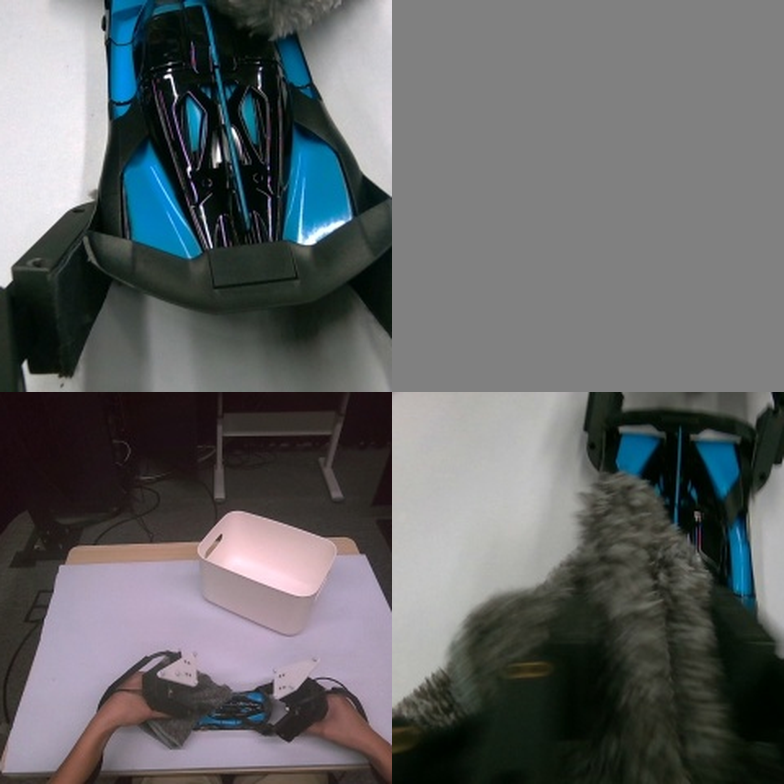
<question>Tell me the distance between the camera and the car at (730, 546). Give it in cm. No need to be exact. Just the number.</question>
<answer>12</answer>
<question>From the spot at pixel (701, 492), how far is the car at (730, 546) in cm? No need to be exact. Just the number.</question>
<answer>3</answer>
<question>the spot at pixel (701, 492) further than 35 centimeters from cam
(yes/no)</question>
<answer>No</answer>
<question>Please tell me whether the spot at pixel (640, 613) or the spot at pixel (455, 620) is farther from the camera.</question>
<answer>spot at pixel (455, 620)</answer>
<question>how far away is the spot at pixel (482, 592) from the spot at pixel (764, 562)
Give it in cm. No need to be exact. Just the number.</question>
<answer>13</answer>
